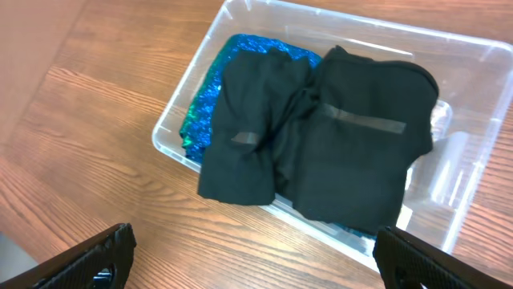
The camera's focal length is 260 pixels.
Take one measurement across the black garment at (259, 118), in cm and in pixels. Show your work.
Real size ~ 20.9 cm
Edge pixels: (239, 204), (276, 49)
Size in the image = sqrt((276 - 239)**2 + (204 - 49)**2) = 159 px
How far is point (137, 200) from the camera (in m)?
0.533
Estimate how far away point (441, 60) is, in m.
0.328
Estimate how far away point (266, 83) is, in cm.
31.2
